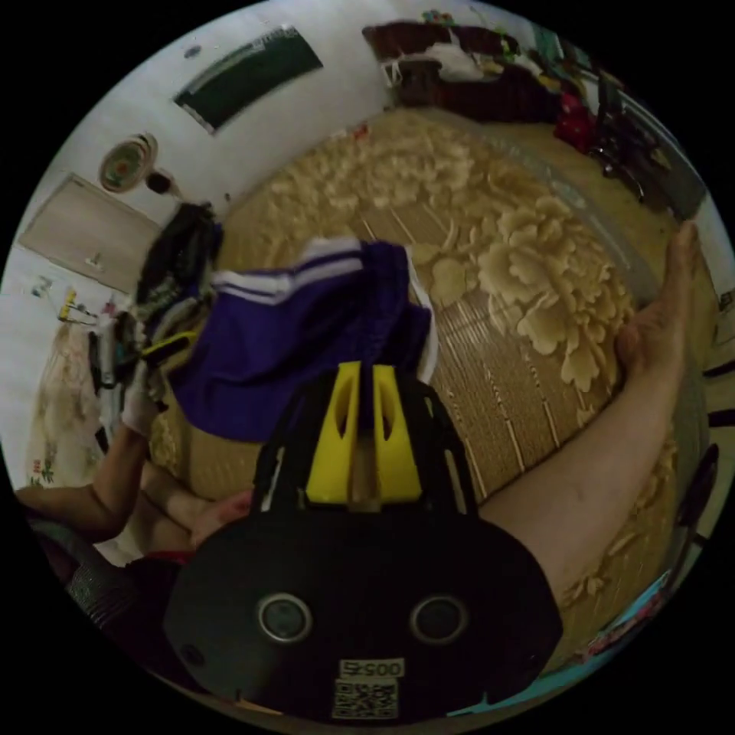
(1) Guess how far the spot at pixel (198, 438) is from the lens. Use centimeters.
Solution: 39.3 centimeters
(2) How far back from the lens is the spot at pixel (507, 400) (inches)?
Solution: 8.3 inches
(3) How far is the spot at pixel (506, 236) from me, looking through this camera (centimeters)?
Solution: 23.1 centimeters
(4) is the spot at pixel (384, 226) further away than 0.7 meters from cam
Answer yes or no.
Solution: No
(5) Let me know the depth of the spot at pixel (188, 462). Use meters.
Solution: 0.403 meters
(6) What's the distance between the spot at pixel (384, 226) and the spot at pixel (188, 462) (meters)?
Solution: 0.683 meters
